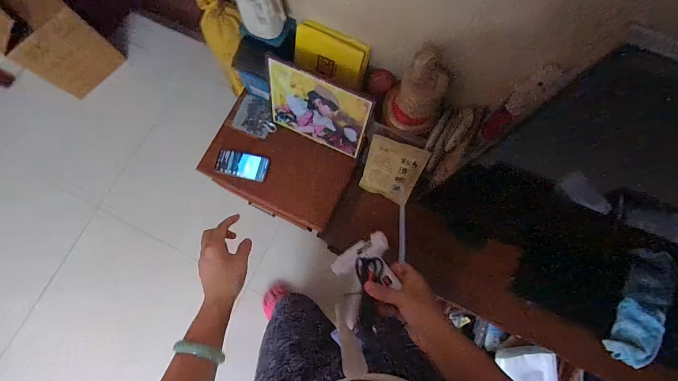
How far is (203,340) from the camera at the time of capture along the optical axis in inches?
16.37

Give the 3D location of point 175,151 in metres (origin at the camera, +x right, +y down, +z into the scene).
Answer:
(-0.914, -0.216, 1.742)

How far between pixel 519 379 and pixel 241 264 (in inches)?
41.39

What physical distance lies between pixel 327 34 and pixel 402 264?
0.637m

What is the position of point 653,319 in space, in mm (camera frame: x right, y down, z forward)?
(875, 359, 867)

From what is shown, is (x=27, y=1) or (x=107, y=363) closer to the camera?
(x=27, y=1)

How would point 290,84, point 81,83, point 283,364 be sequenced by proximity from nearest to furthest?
point 283,364 < point 290,84 < point 81,83

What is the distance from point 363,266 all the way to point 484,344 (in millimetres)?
897

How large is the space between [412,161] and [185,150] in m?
1.408

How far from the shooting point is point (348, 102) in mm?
785

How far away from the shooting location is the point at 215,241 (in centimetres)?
48.1

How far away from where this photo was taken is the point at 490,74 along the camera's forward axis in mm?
703

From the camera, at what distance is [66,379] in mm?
1608

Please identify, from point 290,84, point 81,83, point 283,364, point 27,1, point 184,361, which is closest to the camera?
point 184,361

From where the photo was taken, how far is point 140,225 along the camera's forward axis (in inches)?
64.04

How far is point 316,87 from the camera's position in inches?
31.34

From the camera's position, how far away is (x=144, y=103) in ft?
5.678

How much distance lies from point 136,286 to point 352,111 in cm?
158.4

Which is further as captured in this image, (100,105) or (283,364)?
(100,105)

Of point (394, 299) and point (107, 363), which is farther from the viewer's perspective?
point (107, 363)

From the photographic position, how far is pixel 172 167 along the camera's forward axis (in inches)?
67.80

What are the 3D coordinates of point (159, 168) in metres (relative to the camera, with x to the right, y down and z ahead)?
(-0.973, -0.121, 1.690)

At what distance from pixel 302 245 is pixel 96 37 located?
1.393 meters
